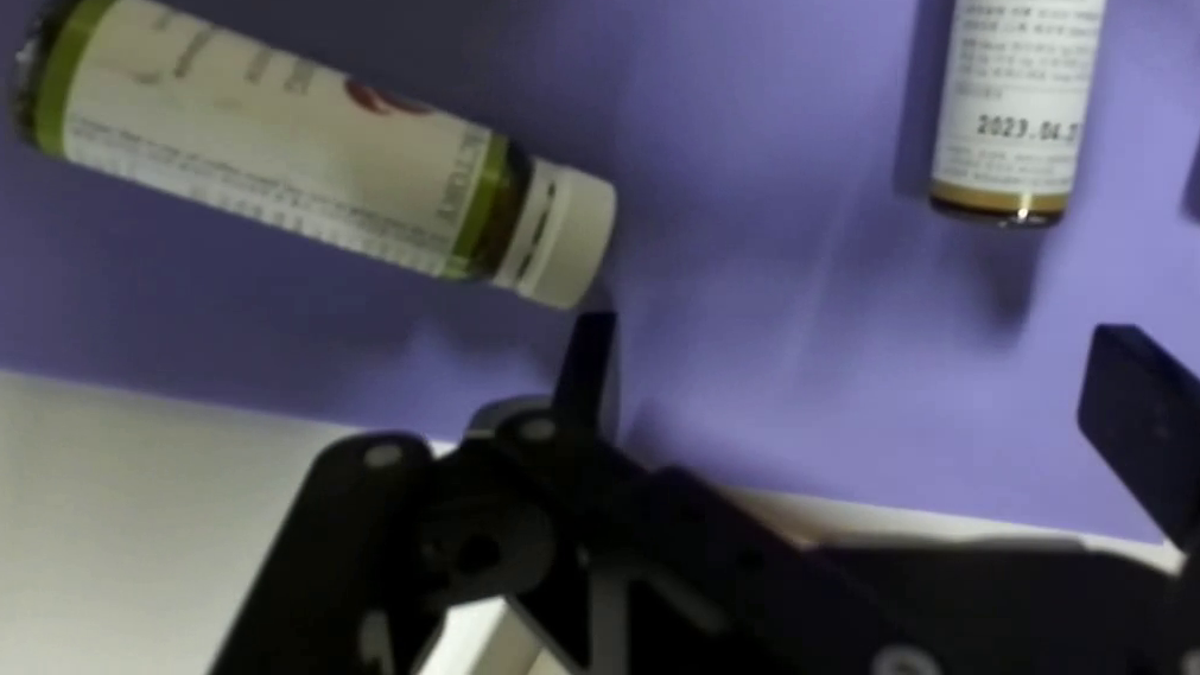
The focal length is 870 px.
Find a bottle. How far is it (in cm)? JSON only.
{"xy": [158, 101], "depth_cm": 11.1}
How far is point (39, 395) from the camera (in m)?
0.139
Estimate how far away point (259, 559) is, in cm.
15.6
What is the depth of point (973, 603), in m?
0.088
